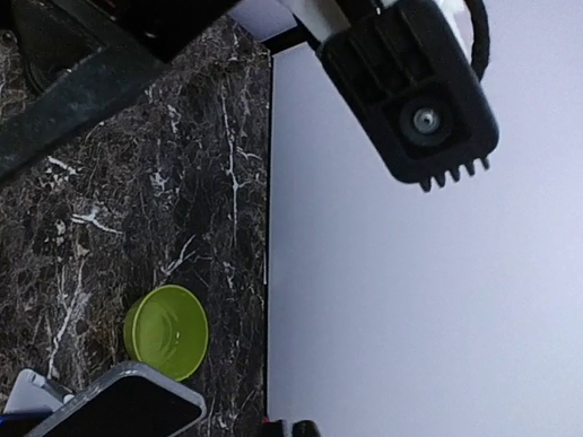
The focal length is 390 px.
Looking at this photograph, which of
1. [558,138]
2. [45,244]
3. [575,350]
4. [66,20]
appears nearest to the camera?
[66,20]

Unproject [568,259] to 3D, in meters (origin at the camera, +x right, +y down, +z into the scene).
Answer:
(0.391, 0.052, 0.448)

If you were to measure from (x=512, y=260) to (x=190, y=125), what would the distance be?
0.516m

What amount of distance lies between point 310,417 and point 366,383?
119mm

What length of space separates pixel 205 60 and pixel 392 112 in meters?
0.599

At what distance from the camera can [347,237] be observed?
0.640 m

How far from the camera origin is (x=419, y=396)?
0.510 m

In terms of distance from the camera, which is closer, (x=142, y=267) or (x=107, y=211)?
(x=107, y=211)

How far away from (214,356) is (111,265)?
210 mm

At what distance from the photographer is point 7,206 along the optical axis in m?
0.318

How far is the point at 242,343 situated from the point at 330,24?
560 millimetres

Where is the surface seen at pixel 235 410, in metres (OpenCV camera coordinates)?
(-0.086, 0.296, 0.544)

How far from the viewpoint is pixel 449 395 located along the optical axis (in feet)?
1.602

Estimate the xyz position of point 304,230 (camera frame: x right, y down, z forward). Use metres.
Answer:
(0.023, 0.022, 0.685)

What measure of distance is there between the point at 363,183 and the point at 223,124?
0.257 metres

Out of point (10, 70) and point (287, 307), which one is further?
point (287, 307)

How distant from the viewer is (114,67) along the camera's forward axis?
7.6cm

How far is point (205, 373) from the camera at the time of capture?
509mm

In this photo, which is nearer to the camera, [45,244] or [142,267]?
[45,244]

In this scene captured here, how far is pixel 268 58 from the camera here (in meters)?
0.800

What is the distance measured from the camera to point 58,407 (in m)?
0.304

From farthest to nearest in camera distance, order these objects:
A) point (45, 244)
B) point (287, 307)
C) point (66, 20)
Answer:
point (287, 307), point (45, 244), point (66, 20)

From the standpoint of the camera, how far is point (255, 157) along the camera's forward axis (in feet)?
2.307
